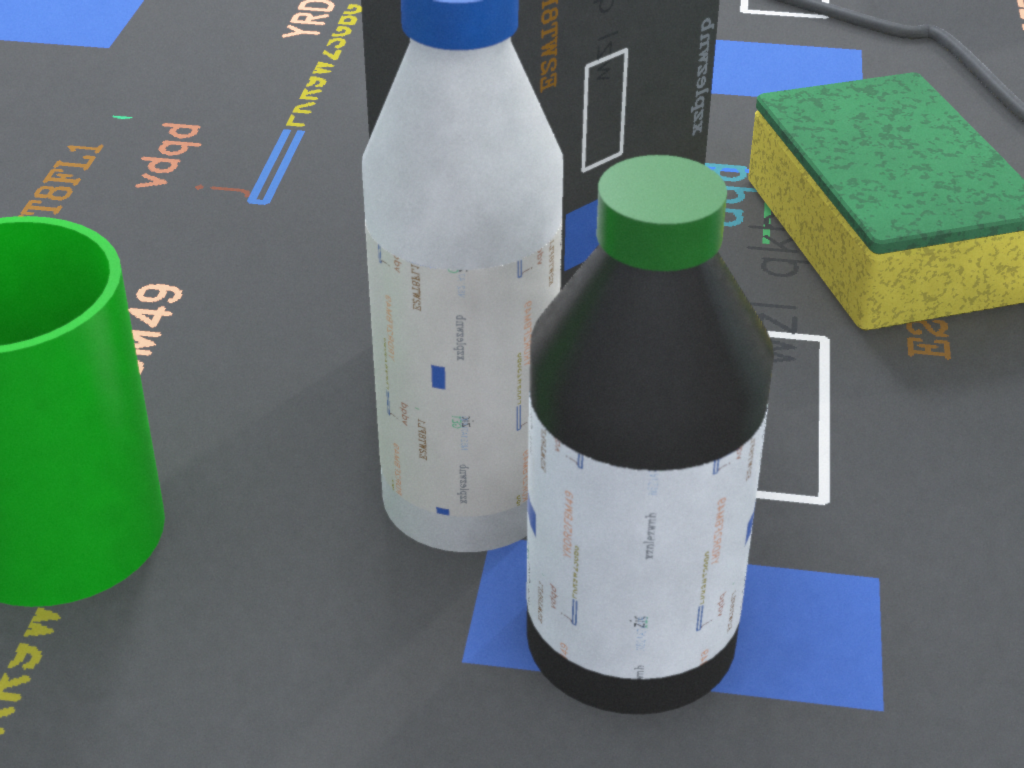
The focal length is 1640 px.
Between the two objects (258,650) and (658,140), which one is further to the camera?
(658,140)

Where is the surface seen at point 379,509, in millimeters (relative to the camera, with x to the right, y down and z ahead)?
(-42, 40, 519)

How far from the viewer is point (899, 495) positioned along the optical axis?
0.52 m

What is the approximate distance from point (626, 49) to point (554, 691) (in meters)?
0.20

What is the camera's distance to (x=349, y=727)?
451mm

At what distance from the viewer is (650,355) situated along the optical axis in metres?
0.39

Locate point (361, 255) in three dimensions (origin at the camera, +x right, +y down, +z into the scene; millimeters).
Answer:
(-58, -49, 629)

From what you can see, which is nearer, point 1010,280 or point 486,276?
point 486,276

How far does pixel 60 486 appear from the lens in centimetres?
46.0

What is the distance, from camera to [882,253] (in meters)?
0.57

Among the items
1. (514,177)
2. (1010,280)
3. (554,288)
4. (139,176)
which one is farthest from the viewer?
(139,176)

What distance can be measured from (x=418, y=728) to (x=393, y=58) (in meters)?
0.20

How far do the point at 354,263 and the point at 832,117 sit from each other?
192 millimetres

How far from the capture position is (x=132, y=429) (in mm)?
474

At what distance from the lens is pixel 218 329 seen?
59.2 centimetres

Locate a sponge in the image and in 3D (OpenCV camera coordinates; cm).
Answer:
(891, 198), at (13.6, -6.6, 58.8)

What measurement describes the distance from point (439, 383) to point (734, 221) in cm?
22.4

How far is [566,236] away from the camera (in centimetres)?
53.5
